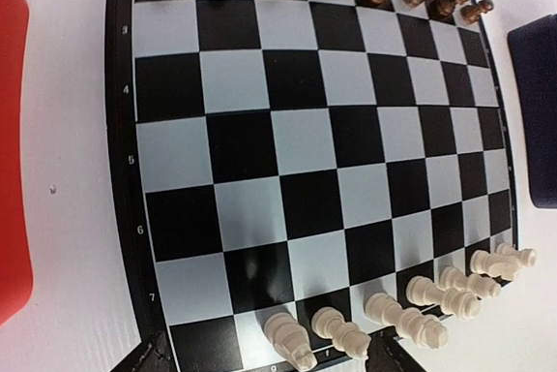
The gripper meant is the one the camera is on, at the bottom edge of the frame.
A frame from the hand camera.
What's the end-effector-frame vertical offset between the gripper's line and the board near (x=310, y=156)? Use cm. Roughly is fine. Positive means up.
+3
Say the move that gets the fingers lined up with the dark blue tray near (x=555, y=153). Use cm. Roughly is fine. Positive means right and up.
[+25, +2]
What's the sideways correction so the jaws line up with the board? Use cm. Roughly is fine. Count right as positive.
+2
